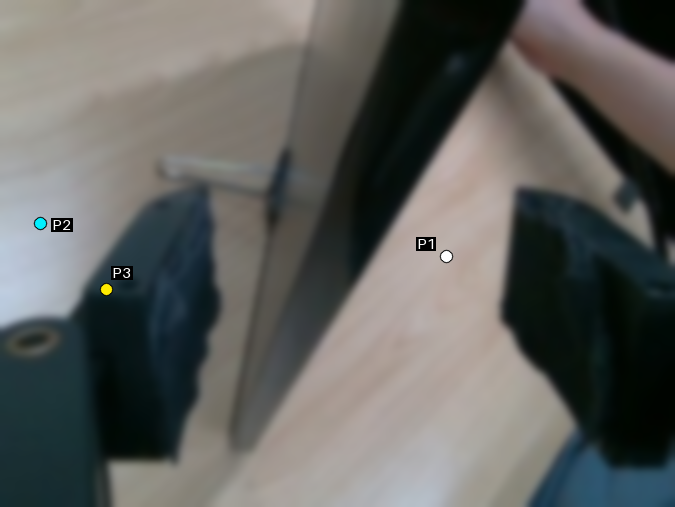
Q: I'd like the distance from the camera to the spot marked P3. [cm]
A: 7.1
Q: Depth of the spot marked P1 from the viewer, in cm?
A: 43.4
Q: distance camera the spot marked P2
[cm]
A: 29.4
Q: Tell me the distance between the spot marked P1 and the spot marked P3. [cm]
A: 37.7
